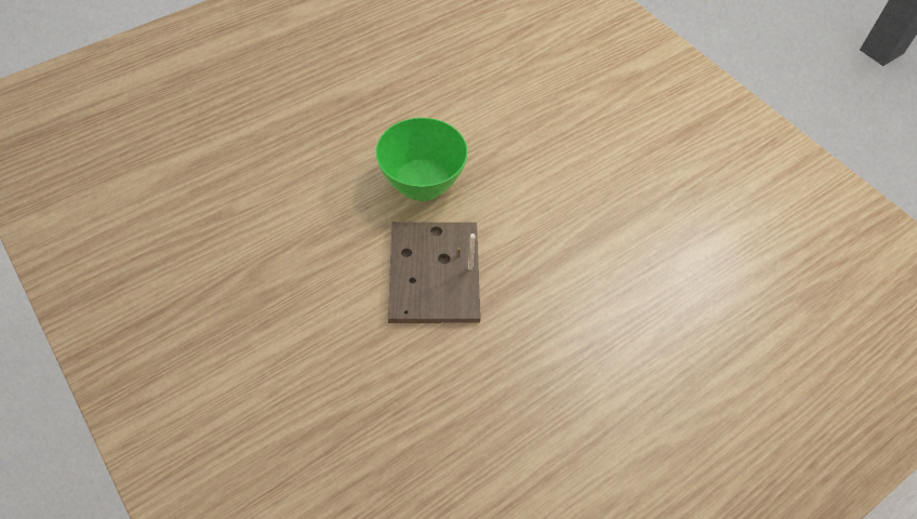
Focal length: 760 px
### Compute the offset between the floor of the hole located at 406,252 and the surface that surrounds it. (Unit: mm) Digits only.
9

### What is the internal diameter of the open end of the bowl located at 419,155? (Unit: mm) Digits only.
117

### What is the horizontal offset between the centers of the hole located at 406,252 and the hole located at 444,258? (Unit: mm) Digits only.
49

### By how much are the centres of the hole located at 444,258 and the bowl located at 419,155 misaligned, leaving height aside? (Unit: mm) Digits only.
139

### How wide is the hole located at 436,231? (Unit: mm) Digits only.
16

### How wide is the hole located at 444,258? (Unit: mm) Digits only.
16

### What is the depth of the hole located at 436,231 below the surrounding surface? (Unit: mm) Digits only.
8

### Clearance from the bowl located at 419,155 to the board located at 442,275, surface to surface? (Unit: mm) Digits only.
33

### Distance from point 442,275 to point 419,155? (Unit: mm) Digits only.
202

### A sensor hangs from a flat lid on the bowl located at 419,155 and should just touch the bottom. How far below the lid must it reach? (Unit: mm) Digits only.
57

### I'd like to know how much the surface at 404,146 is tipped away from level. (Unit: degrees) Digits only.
65

